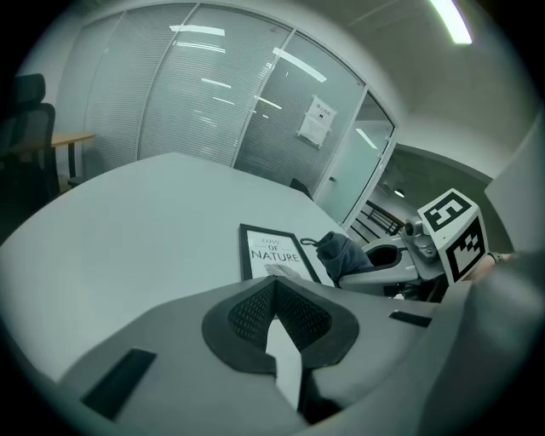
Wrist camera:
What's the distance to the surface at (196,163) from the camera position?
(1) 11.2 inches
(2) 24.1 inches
2
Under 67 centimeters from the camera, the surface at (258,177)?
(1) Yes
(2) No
2
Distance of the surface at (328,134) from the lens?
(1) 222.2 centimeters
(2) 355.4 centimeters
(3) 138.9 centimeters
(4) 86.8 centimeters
3
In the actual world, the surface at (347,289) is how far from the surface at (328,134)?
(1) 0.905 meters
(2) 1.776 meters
2
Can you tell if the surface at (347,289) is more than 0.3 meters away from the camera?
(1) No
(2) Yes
1
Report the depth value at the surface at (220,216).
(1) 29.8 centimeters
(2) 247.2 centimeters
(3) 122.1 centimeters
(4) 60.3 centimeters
1
